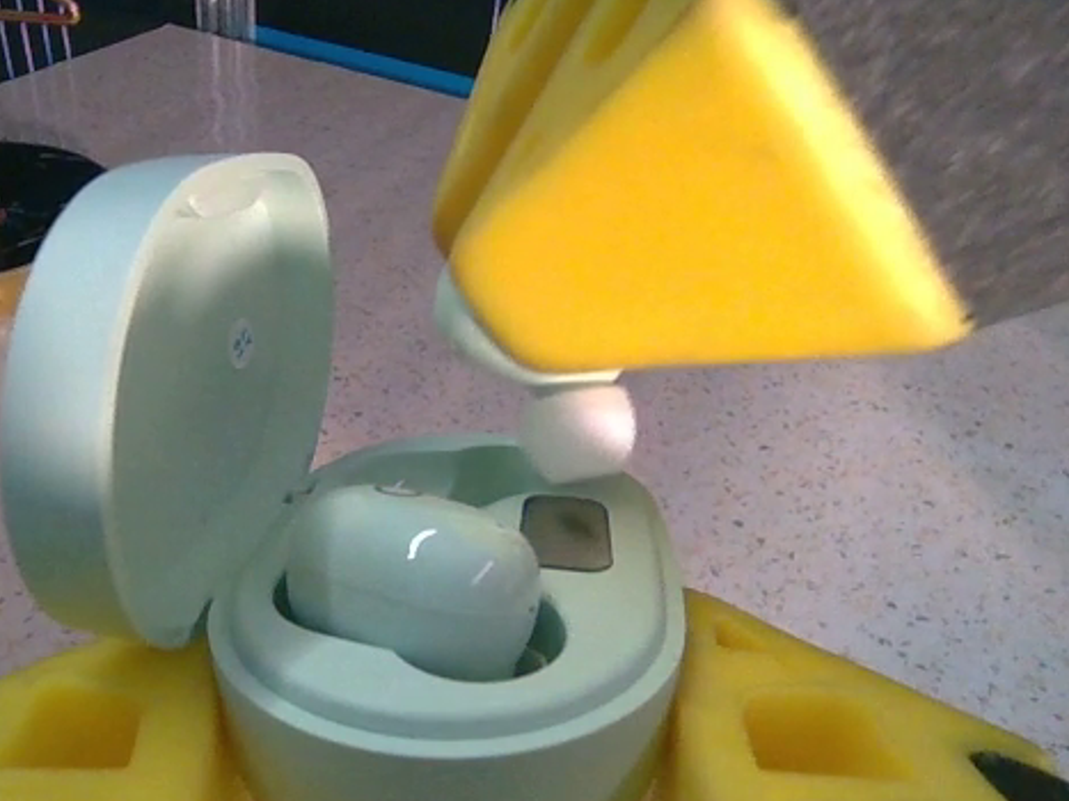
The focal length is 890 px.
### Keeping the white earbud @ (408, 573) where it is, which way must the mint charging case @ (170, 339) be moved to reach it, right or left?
right

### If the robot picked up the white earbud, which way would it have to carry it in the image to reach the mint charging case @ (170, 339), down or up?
up

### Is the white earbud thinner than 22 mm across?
yes

